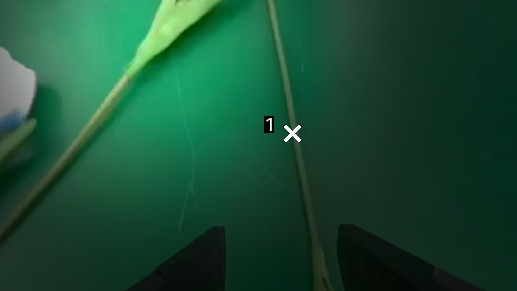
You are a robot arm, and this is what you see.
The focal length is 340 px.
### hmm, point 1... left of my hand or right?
right

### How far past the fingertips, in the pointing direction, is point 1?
5 inches

